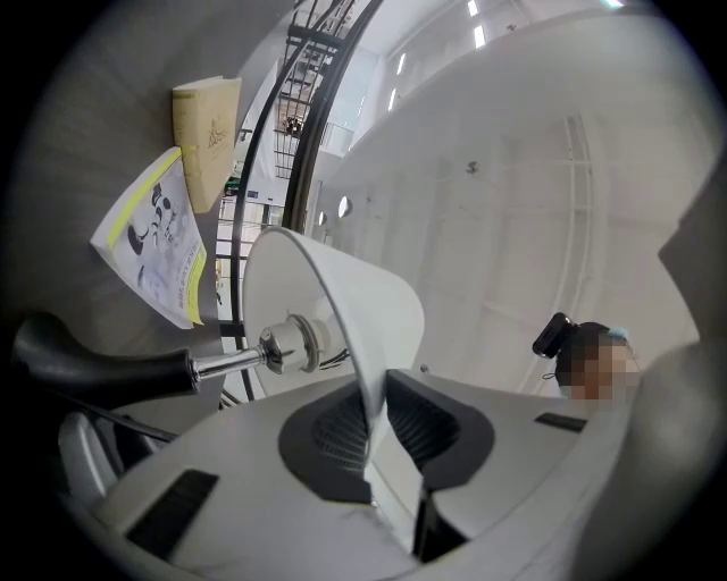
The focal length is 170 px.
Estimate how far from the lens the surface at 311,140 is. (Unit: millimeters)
502 millimeters.
